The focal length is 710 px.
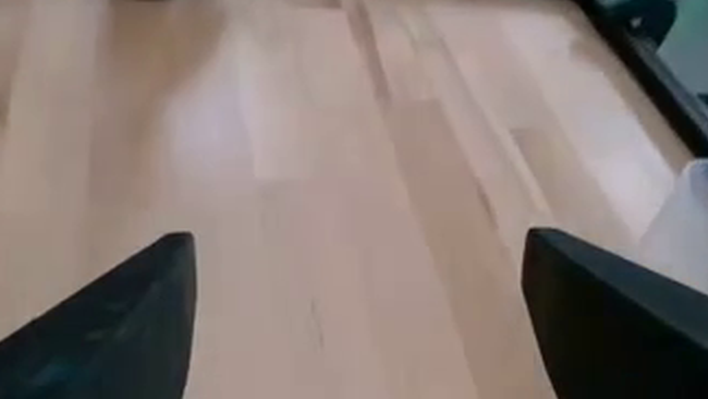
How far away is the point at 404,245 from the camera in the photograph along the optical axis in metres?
0.41

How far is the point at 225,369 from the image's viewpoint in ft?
1.07

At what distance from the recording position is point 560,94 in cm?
56.1

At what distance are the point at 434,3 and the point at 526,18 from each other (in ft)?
0.28

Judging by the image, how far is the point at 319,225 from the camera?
0.40 m

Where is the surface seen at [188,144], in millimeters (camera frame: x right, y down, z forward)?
(-99, -33, 415)

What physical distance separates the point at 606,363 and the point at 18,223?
0.33 meters

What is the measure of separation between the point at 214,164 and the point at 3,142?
0.12m

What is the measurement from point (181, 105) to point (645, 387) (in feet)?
1.28

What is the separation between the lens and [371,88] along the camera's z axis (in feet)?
1.64

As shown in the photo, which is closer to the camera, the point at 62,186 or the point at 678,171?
the point at 62,186

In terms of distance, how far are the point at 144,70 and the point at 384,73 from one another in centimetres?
17.3

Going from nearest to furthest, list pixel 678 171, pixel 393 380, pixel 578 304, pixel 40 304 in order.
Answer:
pixel 578 304 → pixel 40 304 → pixel 393 380 → pixel 678 171

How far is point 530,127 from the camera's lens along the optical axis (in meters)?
0.52

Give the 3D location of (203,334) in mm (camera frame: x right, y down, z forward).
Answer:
(-72, 63, 335)

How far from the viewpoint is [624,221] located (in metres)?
0.48

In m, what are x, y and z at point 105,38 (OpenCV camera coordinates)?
(-0.169, -0.109, 0.460)

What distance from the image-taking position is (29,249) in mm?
337

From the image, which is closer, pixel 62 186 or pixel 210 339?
pixel 210 339

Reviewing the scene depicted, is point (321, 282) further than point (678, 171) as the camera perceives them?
No

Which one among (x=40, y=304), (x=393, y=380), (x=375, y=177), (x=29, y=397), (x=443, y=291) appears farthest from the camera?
(x=375, y=177)

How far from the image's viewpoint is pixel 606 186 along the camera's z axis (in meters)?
0.50

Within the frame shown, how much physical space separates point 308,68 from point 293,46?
2.6cm
